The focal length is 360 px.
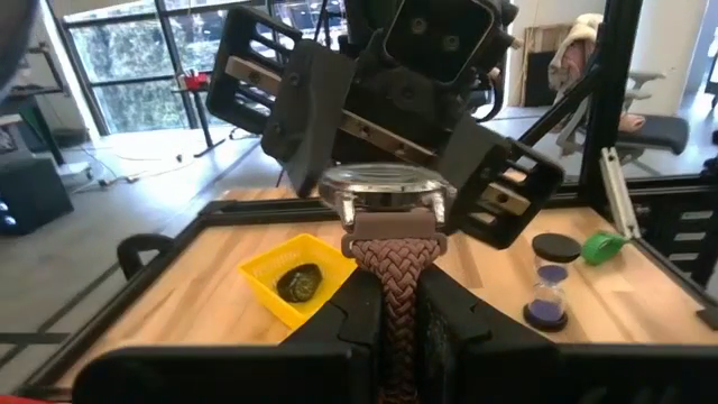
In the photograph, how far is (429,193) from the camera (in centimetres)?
9.5

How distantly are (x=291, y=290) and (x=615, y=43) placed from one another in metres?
0.59

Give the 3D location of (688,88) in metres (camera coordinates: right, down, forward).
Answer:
(3.145, -1.129, 3.457)

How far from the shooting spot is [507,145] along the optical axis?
16.9 centimetres

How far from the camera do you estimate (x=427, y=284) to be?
8.3 cm

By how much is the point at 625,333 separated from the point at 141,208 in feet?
11.44

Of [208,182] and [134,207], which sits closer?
[134,207]

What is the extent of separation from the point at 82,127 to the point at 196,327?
5413 mm

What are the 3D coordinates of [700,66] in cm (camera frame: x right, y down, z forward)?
(318.0, -130.0, 337.5)

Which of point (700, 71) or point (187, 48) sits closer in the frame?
point (700, 71)

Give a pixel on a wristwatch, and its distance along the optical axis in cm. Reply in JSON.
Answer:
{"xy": [386, 196], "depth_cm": 9.3}

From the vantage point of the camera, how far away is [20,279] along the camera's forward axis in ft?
7.41

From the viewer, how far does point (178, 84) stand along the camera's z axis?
14.273 feet

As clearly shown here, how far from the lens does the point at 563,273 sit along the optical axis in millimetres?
375

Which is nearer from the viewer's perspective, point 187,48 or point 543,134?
point 543,134

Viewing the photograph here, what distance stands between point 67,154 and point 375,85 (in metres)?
5.65

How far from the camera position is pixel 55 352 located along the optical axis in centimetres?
42.0

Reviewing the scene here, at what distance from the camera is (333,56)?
0.523ft
